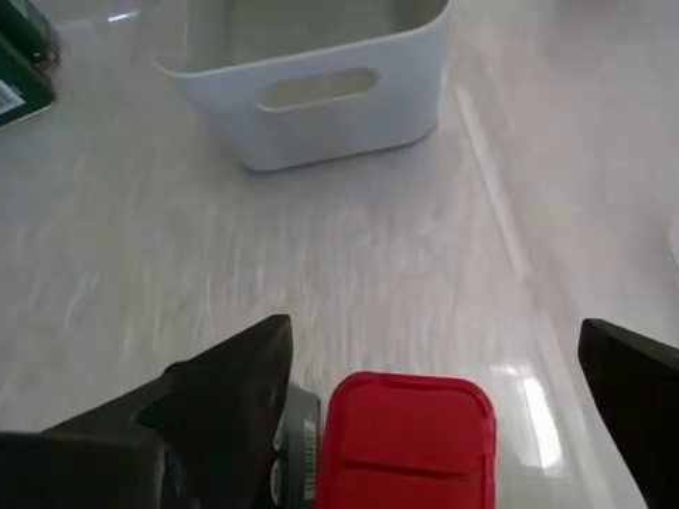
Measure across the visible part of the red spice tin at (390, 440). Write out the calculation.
Actual size ≈ 4.9 cm
Edge pixels: (323, 440), (495, 440)
Size in the image = 495 - 323 = 172 px
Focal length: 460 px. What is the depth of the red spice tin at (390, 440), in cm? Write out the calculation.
Depth = focal length * actual size / size in the image = 460 * 4.9 / 172 = 13.1 cm
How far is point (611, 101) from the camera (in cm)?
27.7
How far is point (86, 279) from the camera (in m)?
0.26
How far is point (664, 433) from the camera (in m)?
0.08
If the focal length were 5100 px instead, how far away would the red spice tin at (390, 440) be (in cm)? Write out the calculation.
Depth = focal length * actual size / size in the image = 5100 * 4.9 / 172 = 145.3 cm
